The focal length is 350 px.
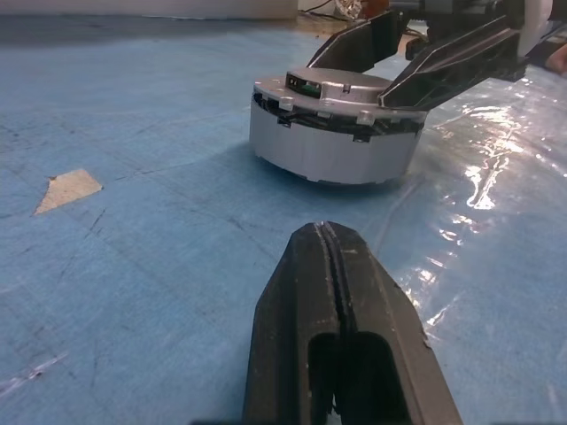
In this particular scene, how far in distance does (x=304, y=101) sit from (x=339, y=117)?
17 mm

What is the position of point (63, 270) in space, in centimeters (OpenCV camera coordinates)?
(-7.6, 1.9, 11.7)

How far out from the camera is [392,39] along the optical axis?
0.212 meters

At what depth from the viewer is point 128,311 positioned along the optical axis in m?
0.108

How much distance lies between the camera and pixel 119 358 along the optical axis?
94mm

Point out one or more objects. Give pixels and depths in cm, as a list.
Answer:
- motor housing (332, 150): 15.8 cm

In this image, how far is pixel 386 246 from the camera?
15.1cm

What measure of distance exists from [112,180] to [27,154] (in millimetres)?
53

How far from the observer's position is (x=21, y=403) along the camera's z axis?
0.082 metres

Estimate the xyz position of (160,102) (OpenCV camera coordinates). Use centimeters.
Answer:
(-9.3, -8.4, 25.9)

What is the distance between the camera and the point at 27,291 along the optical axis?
10.8cm

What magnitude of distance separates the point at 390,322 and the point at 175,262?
8.7cm

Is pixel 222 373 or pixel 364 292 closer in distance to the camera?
pixel 364 292

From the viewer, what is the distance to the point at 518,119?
1.137 feet

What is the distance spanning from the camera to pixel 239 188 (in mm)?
172

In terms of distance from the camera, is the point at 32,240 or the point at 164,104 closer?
the point at 32,240

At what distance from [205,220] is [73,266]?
51mm

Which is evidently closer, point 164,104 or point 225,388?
point 225,388
